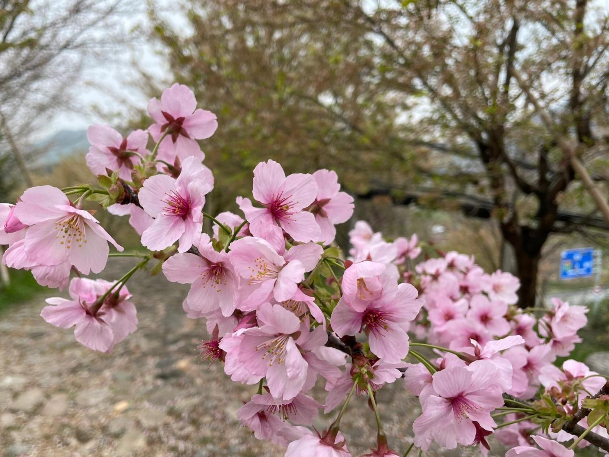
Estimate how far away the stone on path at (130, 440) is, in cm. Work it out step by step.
Edges: (117, 442), (145, 442)
True span ≈ 4.4 cm
Span in the image = 145 − 117 = 28 px
Focal length ≈ 500 px
Distance from the camera = focal length × true span ÷ span in the image = 500 × 4.4 ÷ 28 = 78.6 cm
